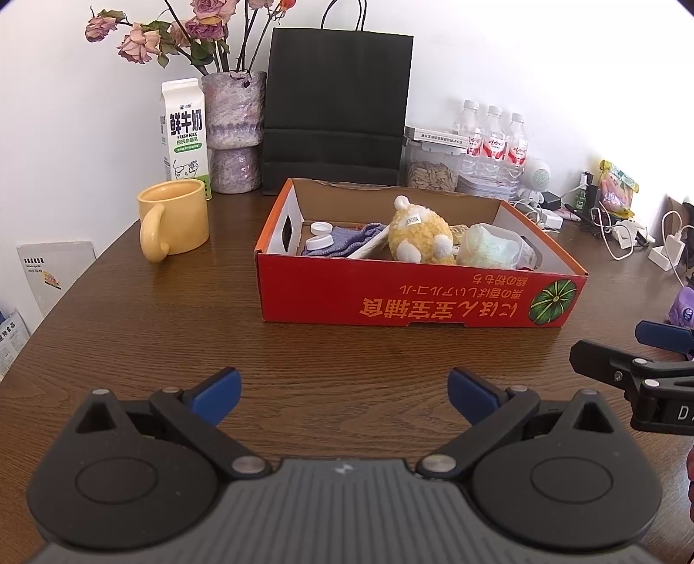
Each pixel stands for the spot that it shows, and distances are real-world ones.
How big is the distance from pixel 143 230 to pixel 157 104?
0.467m

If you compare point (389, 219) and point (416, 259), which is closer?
point (416, 259)

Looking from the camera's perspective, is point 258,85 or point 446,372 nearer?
point 446,372

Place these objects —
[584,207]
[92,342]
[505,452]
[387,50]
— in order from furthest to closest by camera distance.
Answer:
[584,207] → [387,50] → [92,342] → [505,452]

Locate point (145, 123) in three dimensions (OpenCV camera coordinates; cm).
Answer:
(-45.9, -36.7, 57.6)

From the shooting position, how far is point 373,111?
1.702 feet

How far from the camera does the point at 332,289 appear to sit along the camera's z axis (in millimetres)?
263

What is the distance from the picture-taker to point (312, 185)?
0.438m

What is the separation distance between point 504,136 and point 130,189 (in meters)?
0.892

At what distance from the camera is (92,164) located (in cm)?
60.2

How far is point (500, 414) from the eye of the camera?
2.99 inches

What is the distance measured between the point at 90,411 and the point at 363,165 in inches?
22.59

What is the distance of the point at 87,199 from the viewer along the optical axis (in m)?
0.647

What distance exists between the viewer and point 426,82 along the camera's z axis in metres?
0.585

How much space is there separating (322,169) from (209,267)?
30.9cm

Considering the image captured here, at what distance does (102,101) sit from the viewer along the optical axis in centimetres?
52.3

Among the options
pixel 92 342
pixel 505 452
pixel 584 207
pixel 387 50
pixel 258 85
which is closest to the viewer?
pixel 505 452

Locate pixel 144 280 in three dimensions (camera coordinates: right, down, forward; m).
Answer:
(-0.235, -0.004, 0.326)

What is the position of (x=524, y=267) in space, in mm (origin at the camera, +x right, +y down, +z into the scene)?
(197, -17, 324)

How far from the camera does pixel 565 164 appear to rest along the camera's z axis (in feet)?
2.232

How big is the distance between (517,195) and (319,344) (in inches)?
26.01

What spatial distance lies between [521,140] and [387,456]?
0.716m

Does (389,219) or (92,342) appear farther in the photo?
(389,219)
